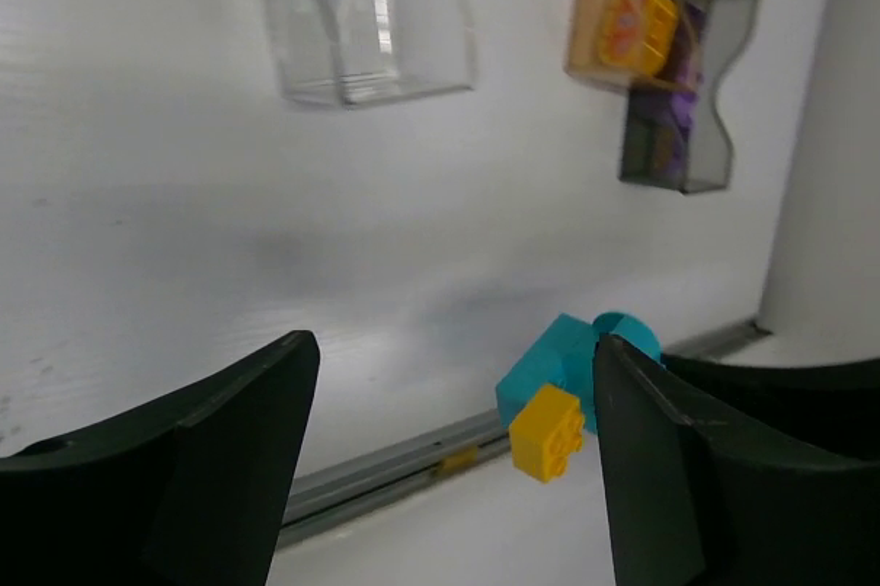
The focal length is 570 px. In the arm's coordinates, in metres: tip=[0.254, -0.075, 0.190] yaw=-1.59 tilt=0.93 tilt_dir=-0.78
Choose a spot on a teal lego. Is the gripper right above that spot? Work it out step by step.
Teal lego: at (557, 361)
Going straight down, the gripper lands at: (205, 243)
Error right in the picture ≈ 0.122 m
Error up in the picture ≈ -0.057 m
Picture right, in the arm's axes = (cos(yaw), sin(yaw)) = (cos(-1.59), sin(-1.59)) = (-0.019, -1.000)
Picture up, in the arm's axes = (-sin(yaw), cos(yaw)) = (1.000, -0.019)
Move = error right * picture right + error up * picture up = 0.122 * (-0.019, -1.000) + (-0.057) * (1.000, -0.019) = (-0.059, -0.121) m
New position = tip + move = (0.254, -0.075) + (-0.059, -0.121) = (0.195, -0.196) m
Distance to move = sqrt((-0.059)^2 + (-0.121)^2) = 0.135 m
Lined up (within 0.02 m)? 0.135 >= 0.02, so no
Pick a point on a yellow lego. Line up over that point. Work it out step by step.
Yellow lego: at (544, 431)
Going straight down, the gripper lands at: (205, 243)
Error right in the picture ≈ 0.081 m
Error up in the picture ≈ -0.069 m
Picture right, in the arm's axes = (cos(yaw), sin(yaw)) = (cos(-1.59), sin(-1.59)) = (-0.019, -1.000)
Picture up, in the arm's axes = (-sin(yaw), cos(yaw)) = (1.000, -0.019)
Move = error right * picture right + error up * picture up = 0.081 * (-0.019, -1.000) + (-0.069) * (1.000, -0.019) = (-0.071, -0.080) m
New position = tip + move = (0.254, -0.075) + (-0.071, -0.080) = (0.183, -0.155) m
Distance to move = sqrt((-0.071)^2 + (-0.080)^2) = 0.107 m
Already lined up (within 0.02 m)? 0.107 >= 0.02, so no
